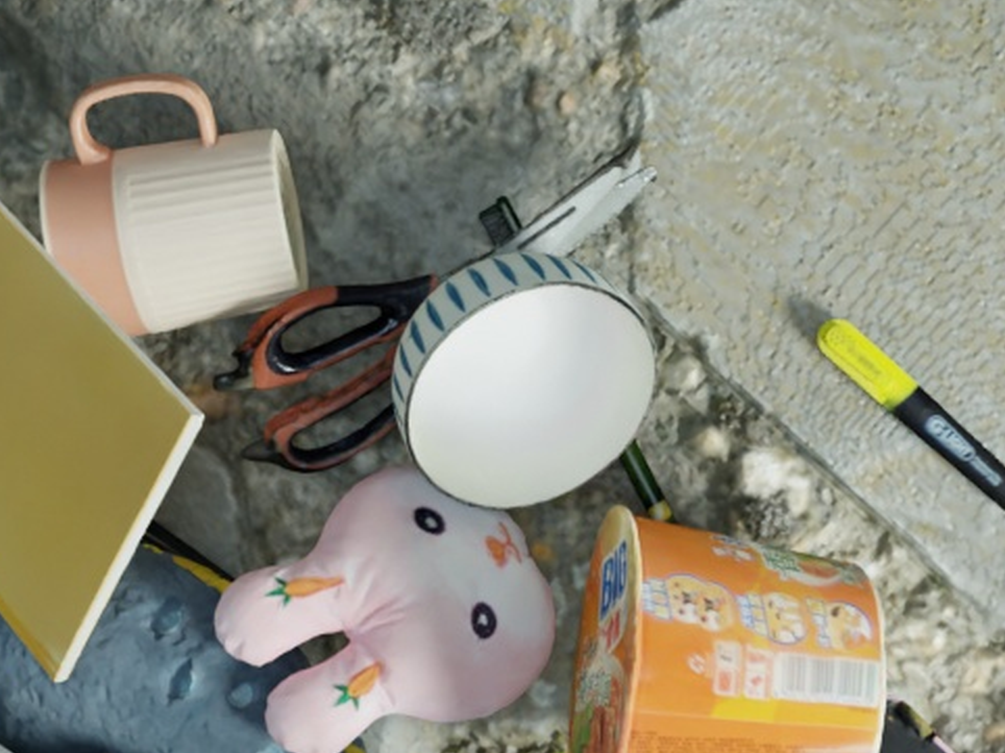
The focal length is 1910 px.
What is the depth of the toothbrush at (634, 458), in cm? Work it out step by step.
Edges: (492, 203), (657, 518)
Real size across the view: about 16.5 cm
Size in the image = sqrt((657 - 492)^2 + (518 - 203)^2) = 356 px
Distance from the camera = focal length * real size / size in the image = 1910 * 16.5 / 356 = 88.5 cm
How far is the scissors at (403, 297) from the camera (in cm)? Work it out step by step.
Edges: (210, 386), (654, 174)
Real size across the view: about 22.1 cm
Size in the image = sqrt((654 - 210)^2 + (386 - 174)^2) = 492 px
Distance from the camera = focal length * real size / size in the image = 1910 * 22.1 / 492 = 85.8 cm
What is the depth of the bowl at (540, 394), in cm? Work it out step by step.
Edges: (391, 379), (656, 379)
Real size across the view: about 11.7 cm
Size in the image = 656 - 391 = 265 px
Distance from the camera = focal length * real size / size in the image = 1910 * 11.7 / 265 = 84.3 cm
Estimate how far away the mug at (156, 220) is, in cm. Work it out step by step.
Edges: (38, 205), (298, 205)
Real size across the view: about 11.6 cm
Size in the image = 298 - 38 = 260 px
Distance from the camera = focal length * real size / size in the image = 1910 * 11.6 / 260 = 85.2 cm
